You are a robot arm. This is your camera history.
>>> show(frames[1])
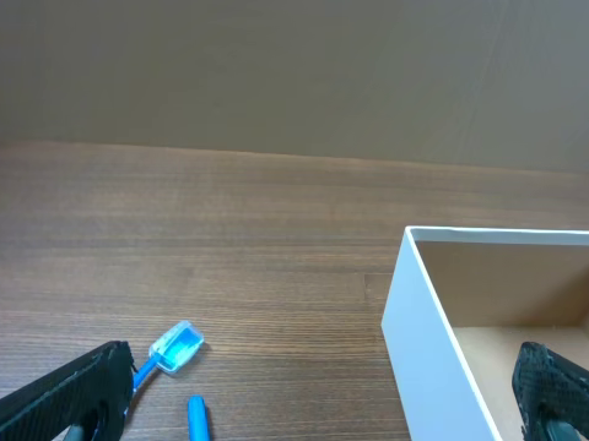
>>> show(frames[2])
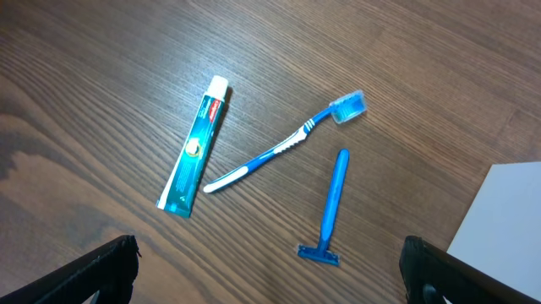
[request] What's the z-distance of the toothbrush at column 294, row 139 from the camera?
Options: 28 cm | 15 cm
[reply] 28 cm
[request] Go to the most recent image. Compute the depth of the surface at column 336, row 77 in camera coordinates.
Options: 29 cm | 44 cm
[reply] 29 cm
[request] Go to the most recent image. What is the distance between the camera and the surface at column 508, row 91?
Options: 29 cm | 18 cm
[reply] 29 cm
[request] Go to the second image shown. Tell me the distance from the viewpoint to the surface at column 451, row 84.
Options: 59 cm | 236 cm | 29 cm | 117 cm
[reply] 29 cm
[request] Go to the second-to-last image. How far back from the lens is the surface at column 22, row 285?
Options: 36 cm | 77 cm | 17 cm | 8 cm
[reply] 36 cm
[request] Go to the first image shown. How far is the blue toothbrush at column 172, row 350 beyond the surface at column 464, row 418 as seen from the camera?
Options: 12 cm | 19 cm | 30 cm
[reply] 12 cm
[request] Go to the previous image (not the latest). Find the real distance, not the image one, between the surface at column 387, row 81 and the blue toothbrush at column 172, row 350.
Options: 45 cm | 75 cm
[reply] 45 cm
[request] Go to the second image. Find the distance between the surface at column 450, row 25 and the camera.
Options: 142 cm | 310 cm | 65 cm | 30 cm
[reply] 30 cm
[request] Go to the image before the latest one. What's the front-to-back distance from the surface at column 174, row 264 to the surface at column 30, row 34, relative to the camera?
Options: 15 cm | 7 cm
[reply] 15 cm
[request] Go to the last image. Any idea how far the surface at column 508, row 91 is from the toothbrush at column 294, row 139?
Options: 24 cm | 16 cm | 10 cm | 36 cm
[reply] 24 cm
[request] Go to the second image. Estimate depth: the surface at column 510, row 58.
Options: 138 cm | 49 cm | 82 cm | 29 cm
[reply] 29 cm
